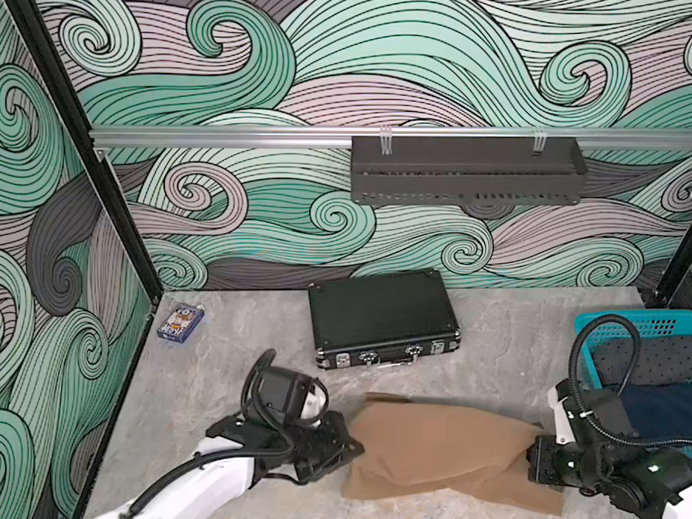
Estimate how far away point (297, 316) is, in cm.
119.6
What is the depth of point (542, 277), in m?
1.26
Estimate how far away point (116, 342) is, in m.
1.12
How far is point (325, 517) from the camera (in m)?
0.91
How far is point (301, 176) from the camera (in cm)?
105.7
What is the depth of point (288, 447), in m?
0.64
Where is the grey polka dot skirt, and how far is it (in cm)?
(660, 359), 103.0 cm
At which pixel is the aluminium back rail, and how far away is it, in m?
(104, 138), 0.970 m
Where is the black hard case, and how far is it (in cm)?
(389, 319), 112.5 cm
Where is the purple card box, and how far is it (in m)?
(181, 322), 1.162 m
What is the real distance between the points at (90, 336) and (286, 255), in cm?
43.4
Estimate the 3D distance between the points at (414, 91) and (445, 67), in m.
0.06
